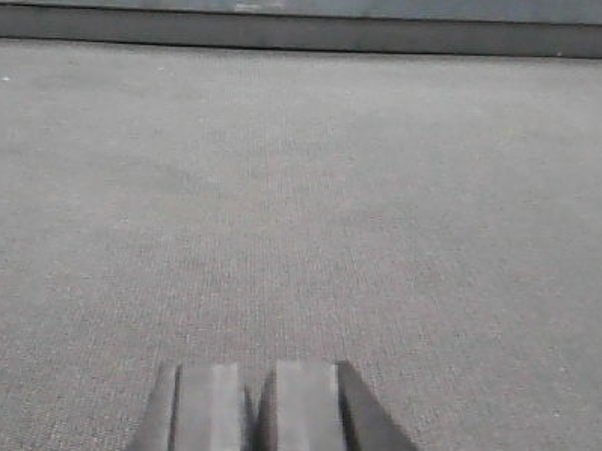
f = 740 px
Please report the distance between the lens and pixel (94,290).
Approximately 400mm
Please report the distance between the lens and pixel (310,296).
Approximately 407mm
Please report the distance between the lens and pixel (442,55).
Approximately 911mm
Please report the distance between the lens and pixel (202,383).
Approximately 102mm
